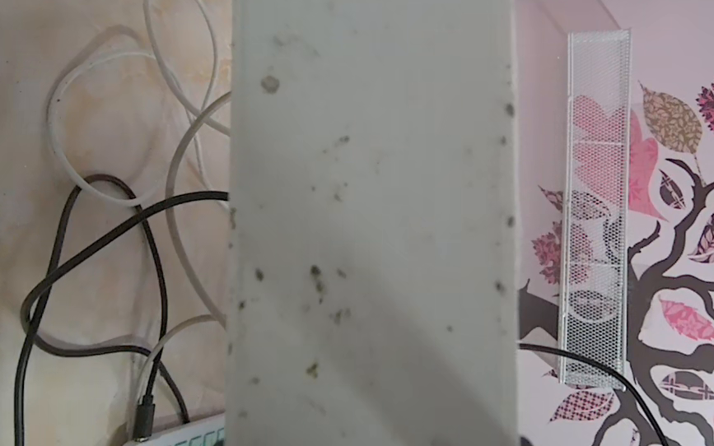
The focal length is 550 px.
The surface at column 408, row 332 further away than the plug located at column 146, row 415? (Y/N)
N
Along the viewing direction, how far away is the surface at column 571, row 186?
It's roughly 76.8 cm from the lens.
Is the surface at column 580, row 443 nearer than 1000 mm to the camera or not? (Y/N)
Y
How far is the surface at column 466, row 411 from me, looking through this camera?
7.4 cm.
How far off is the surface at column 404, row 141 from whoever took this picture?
It's roughly 7.3 cm from the lens.
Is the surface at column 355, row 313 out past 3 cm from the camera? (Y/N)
Y
